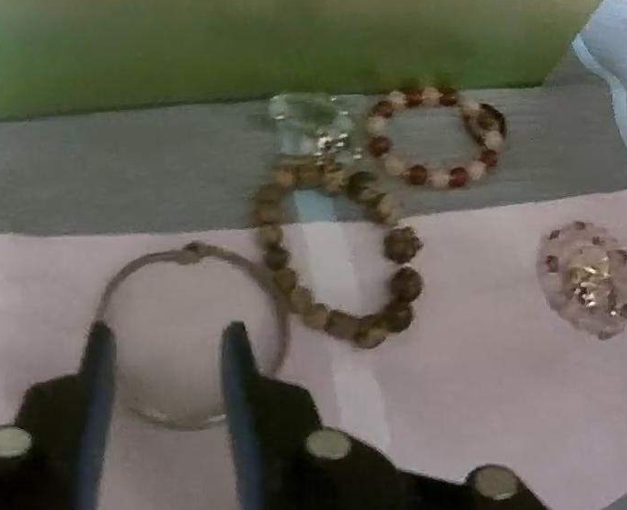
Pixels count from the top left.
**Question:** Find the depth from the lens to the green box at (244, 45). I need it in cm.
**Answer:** 18.3 cm

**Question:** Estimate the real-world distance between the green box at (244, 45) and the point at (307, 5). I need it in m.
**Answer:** 0.027 m

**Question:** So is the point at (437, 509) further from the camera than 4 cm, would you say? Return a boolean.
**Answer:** true

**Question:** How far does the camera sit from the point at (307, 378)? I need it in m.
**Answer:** 0.174 m

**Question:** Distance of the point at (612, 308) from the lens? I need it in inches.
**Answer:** 8.9 in

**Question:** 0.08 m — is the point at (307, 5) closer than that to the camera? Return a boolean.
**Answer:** false

